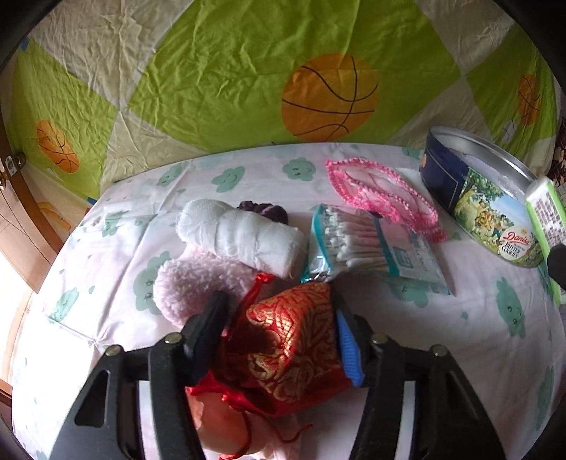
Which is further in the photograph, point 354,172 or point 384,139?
point 384,139

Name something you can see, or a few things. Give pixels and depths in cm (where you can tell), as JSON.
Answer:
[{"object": "cloud-print sheet", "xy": [460, 339]}, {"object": "red brocade pouch", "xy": [290, 348], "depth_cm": 8.1}]

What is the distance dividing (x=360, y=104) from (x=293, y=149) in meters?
0.130

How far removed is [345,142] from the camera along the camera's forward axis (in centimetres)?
31.6

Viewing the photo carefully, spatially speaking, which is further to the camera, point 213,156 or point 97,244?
point 213,156

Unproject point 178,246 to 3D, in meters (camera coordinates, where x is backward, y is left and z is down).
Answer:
(-0.197, 0.096, 0.004)

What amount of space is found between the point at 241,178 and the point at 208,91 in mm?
138

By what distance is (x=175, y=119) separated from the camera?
0.261 meters

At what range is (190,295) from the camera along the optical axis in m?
0.106

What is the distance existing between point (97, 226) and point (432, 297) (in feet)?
1.390

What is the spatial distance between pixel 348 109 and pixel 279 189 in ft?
0.562

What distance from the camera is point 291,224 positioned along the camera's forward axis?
202 millimetres

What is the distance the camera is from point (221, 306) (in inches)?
3.87

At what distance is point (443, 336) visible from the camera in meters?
0.108

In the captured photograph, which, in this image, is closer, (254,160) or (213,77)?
(213,77)

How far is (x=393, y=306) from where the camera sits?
0.132m

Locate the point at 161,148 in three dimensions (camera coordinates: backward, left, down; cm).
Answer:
(-30.7, 19.7, -15.9)

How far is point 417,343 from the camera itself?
0.360ft
